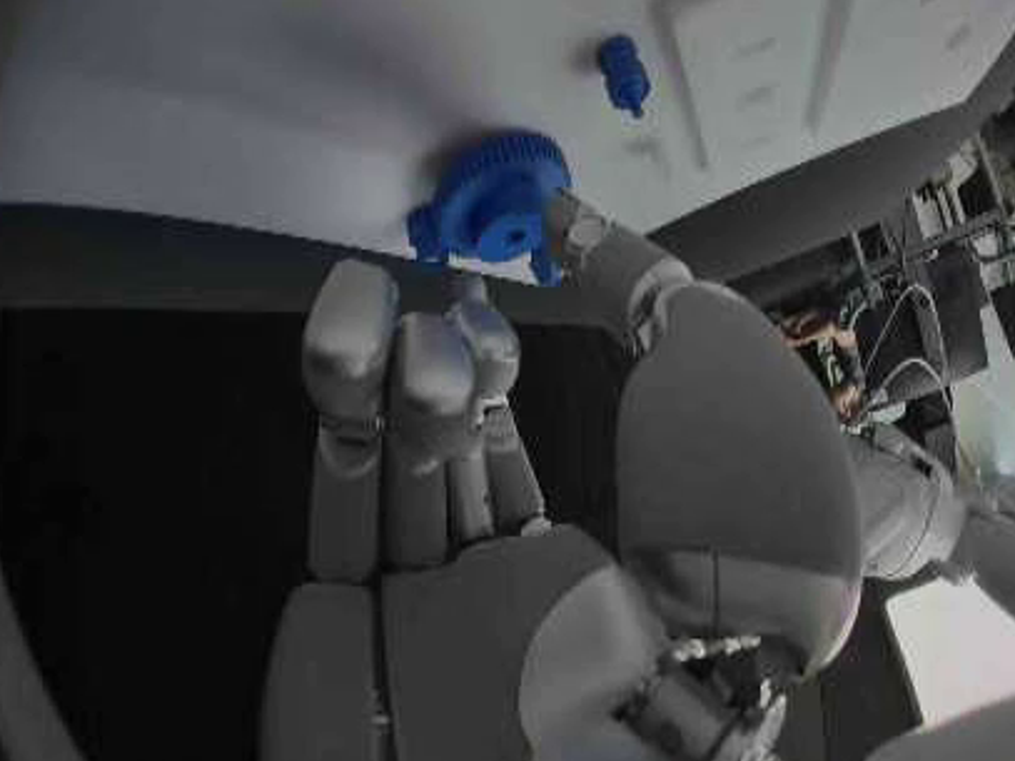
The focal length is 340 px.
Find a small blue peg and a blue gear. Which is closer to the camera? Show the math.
Small blue peg: pixel (622, 71), depth ≈ 8.7 cm
Blue gear: pixel (490, 200), depth ≈ 12.4 cm
Depths: 8.7 < 12.4
Closer to the camera: small blue peg
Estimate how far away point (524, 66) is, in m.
0.092
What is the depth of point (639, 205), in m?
0.207
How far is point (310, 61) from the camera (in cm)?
6.4
